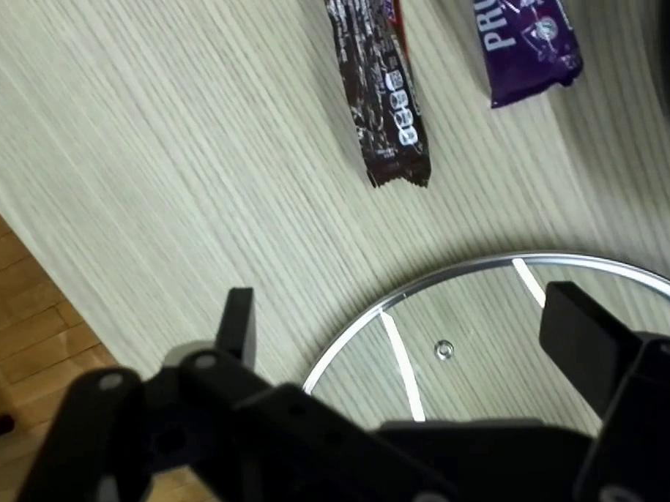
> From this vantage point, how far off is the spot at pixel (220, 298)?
about 306 mm
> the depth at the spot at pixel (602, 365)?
about 136 mm
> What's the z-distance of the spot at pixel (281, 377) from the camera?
about 325 mm
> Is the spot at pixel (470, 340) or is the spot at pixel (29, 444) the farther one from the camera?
the spot at pixel (29, 444)
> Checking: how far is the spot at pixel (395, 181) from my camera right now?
about 284 mm
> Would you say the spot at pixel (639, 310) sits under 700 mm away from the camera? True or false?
true
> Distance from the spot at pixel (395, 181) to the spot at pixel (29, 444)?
about 1350 mm
